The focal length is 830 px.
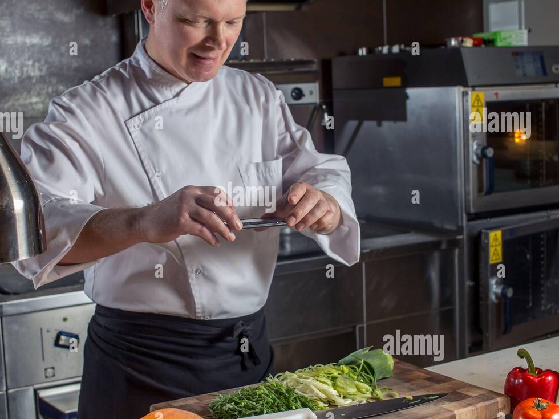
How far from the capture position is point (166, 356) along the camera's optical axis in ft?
5.73

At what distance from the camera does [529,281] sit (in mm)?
3451

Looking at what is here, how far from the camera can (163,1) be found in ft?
5.50

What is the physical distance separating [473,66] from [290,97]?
0.70 metres

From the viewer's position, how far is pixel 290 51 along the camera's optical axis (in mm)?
3609

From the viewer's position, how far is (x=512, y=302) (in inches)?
134

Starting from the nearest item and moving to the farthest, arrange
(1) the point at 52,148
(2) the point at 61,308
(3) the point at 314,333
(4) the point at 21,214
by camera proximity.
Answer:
(4) the point at 21,214 → (1) the point at 52,148 → (2) the point at 61,308 → (3) the point at 314,333

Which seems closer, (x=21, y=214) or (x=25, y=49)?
(x=21, y=214)

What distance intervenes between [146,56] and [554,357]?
111 cm

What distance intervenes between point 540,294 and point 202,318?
2115 mm

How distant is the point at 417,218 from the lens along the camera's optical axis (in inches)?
136

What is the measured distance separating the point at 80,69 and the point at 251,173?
1491 millimetres

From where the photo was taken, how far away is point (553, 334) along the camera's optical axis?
144 inches

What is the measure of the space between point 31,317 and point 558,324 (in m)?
2.27

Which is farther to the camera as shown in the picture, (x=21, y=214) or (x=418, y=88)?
(x=418, y=88)

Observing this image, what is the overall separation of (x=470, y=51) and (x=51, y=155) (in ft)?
6.51

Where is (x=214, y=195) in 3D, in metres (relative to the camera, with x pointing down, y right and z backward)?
(-0.02, -0.11, -1.40)

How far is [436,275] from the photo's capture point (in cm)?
326

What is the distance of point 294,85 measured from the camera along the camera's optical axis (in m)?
3.23

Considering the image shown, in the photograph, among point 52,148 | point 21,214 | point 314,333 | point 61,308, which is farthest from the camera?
point 314,333

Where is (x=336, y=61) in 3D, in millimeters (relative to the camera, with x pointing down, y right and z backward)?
(-650, 248, -3668)

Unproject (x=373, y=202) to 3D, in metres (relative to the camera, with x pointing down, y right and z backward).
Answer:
(-0.03, 0.41, -3.61)
